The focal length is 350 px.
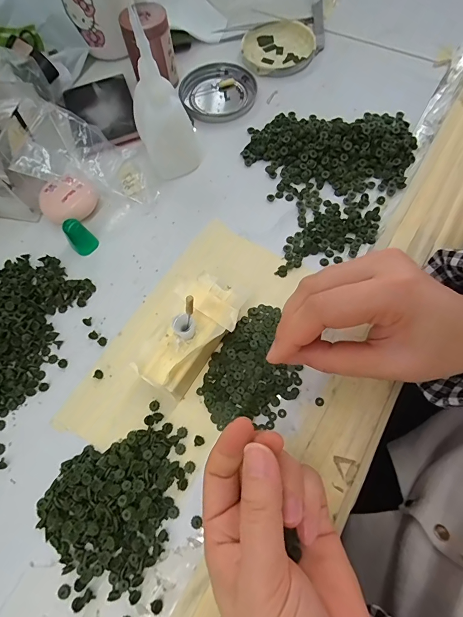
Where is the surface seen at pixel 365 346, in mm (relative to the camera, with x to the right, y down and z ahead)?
(76, 21, 200)

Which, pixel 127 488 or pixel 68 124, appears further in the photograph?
pixel 68 124

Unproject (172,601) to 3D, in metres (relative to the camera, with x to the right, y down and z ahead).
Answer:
(-0.034, 0.172, 0.207)

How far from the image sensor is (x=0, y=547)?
0.222m

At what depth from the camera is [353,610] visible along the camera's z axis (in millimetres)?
167

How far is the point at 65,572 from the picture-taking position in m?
0.213

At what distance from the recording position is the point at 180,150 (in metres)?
0.298

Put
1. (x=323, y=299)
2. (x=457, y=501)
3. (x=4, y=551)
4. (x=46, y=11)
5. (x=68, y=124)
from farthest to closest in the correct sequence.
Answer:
1. (x=46, y=11)
2. (x=68, y=124)
3. (x=457, y=501)
4. (x=4, y=551)
5. (x=323, y=299)

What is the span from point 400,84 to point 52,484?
503 mm

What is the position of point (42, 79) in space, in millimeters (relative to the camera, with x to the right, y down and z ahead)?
(-177, -214, 330)

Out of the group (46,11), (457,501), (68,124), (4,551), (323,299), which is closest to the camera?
(323,299)

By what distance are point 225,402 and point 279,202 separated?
7.09 inches

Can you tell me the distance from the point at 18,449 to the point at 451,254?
1.061ft

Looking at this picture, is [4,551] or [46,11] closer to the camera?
[4,551]

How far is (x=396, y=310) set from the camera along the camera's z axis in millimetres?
175

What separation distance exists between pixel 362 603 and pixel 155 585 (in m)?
0.117

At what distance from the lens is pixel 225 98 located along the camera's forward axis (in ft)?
1.216

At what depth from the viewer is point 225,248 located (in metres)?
0.297

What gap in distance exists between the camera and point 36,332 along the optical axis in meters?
0.272

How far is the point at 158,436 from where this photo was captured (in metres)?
0.239

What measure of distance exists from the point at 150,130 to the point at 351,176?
0.178m

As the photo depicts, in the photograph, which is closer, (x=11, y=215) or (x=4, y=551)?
(x=4, y=551)

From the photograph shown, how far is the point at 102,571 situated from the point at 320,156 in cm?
34.9
